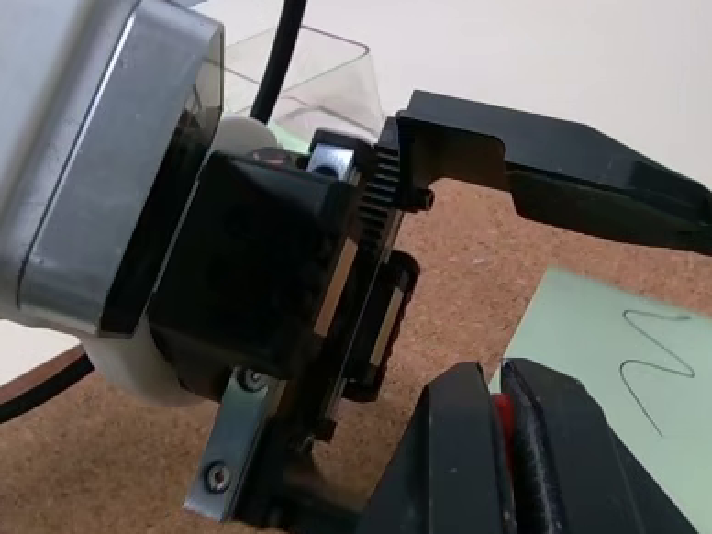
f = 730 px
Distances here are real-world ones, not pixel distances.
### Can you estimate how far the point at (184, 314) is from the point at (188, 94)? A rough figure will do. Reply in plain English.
4 centimetres

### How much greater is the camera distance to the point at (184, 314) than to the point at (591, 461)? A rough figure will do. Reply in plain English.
Roughly 5 centimetres.

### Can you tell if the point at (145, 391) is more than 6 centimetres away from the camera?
yes

